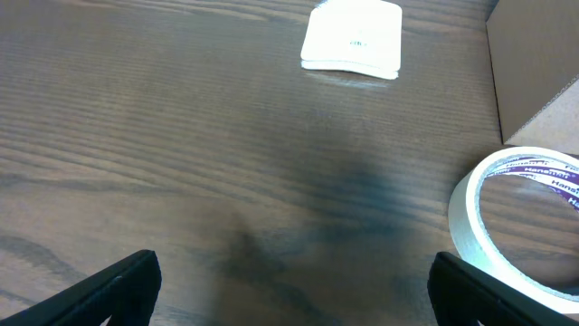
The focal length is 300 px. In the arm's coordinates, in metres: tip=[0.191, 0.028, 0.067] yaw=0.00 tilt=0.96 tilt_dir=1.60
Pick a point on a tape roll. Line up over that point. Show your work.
Tape roll: at (536, 163)
Going straight down, the gripper lands at: (294, 292)
Offset right in the picture ≈ 0.148 m
Offset up in the picture ≈ 0.071 m
Picture right, in the arm's axes = (cos(yaw), sin(yaw)) = (cos(0.00), sin(0.00)) = (1.000, 0.000)
Picture up, in the arm's axes = (-sin(yaw), cos(yaw)) = (0.000, 1.000)
Move = offset right · picture right + offset up · picture up = 0.148 · (1.000, 0.000) + 0.071 · (0.000, 1.000) = (0.148, 0.071) m
Target = tip + move = (0.191, 0.028) + (0.148, 0.071) = (0.339, 0.099) m
Distance to move = √(0.148² + 0.071²) = 0.164 m
Lined up before the move (within 0.02 m)? 0.164 ≥ 0.02, so no
